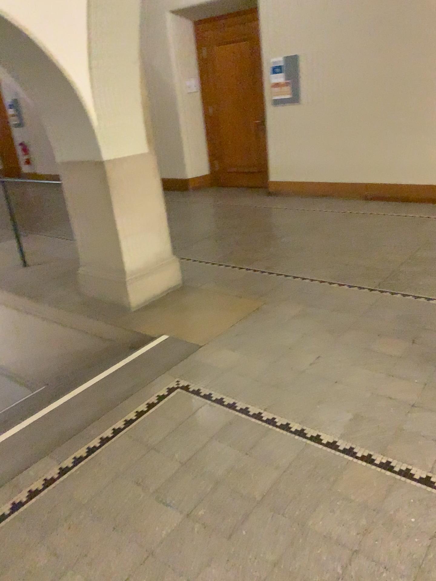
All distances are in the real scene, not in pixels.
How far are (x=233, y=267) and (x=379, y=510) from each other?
2.85 m

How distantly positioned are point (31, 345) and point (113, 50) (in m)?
2.82

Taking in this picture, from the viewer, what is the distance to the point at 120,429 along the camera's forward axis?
242cm

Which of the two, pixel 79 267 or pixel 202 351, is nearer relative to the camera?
pixel 202 351

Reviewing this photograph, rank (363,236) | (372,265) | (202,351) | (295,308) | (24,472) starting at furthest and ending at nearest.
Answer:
(363,236)
(372,265)
(295,308)
(202,351)
(24,472)

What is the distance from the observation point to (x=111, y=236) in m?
3.62

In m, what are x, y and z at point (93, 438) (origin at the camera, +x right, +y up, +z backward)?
(-0.61, -0.76, -2.38)

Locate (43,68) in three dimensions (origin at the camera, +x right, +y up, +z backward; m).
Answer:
(-1.11, 1.39, -3.09)

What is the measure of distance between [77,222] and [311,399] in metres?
2.35

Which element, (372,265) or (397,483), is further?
(372,265)

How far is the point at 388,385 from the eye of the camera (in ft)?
8.24

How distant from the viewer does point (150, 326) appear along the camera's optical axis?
3.50 meters

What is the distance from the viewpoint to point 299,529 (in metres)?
1.77

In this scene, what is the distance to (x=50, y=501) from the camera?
6.64 feet

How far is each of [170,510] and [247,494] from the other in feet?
1.03

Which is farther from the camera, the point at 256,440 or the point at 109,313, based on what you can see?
the point at 109,313

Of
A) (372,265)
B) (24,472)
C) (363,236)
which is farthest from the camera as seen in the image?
(363,236)

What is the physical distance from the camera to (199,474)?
208cm

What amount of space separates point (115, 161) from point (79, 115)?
38 cm

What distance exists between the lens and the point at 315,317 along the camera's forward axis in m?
3.31

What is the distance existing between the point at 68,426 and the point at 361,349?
1.71 m

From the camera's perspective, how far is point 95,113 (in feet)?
10.8

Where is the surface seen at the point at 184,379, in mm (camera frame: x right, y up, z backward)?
(-192, -550, -2791)
